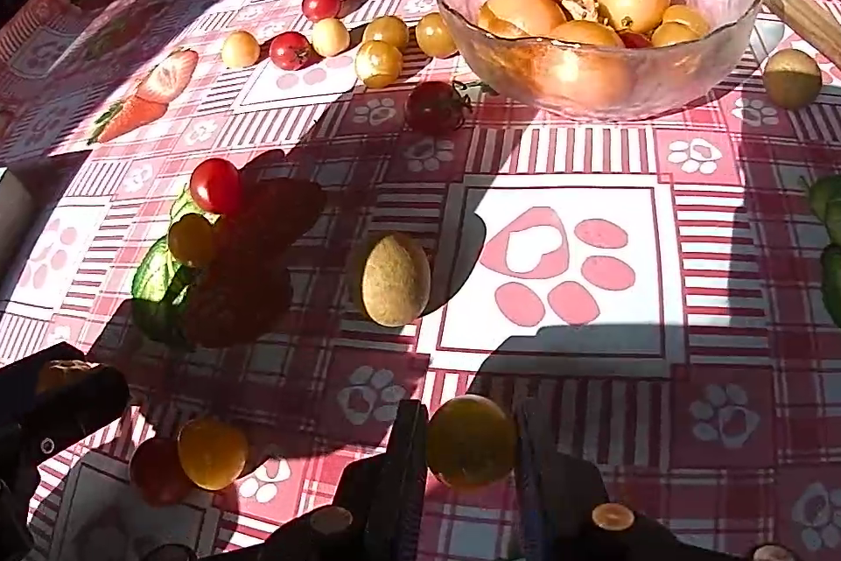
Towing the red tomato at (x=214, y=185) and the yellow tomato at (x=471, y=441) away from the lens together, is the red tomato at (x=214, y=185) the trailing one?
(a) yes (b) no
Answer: b
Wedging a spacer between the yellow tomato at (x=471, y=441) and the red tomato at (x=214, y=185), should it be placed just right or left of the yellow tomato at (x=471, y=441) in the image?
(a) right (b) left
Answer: b
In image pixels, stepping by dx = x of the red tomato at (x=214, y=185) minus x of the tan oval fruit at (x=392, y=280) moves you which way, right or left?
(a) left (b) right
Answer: a
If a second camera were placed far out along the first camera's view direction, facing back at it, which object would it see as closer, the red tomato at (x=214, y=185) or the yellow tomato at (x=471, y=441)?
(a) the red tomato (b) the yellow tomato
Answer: a
